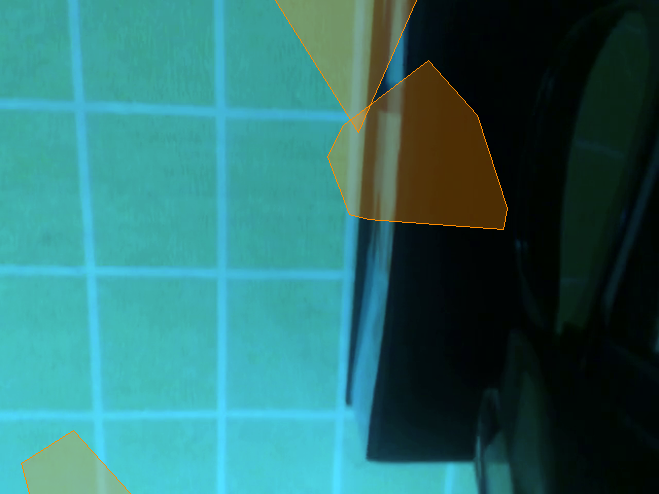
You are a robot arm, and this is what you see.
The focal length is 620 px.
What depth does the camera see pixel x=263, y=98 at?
About 184 millimetres
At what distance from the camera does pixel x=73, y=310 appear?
About 197 millimetres
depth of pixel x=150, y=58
About 180 millimetres
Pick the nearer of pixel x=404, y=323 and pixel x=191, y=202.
Pixel x=404, y=323
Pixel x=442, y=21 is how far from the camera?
About 147 millimetres
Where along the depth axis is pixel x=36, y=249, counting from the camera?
About 191 millimetres
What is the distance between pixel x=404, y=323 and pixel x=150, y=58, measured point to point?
About 104 millimetres
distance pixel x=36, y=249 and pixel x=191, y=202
About 49 millimetres
